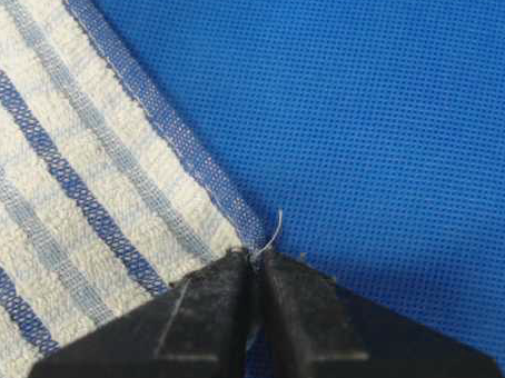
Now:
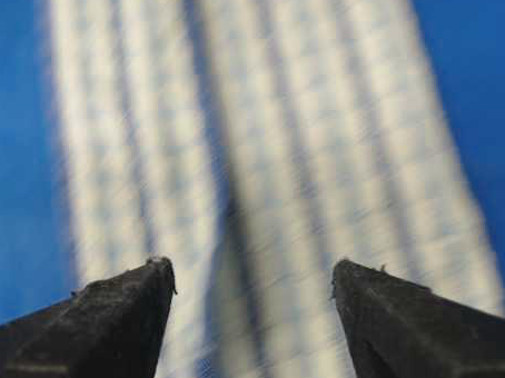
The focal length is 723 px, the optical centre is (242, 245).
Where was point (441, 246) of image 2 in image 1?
out of view
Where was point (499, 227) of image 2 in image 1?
out of view
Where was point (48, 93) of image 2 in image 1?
out of view
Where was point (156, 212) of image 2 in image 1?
out of view
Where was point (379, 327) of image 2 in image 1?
on the gripper
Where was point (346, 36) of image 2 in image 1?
out of view
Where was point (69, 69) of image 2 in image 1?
out of view
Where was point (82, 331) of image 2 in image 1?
on the gripper
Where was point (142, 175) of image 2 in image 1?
out of view
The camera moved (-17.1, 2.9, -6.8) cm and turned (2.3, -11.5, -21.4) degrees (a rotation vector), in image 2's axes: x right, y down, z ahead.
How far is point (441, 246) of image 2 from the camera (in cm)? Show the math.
Match in image 1: out of view, so can't triangulate
Estimated depth ~ 24.7 cm
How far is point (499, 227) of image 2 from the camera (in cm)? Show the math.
Match in image 1: out of view, so can't triangulate
Estimated depth ~ 24.7 cm
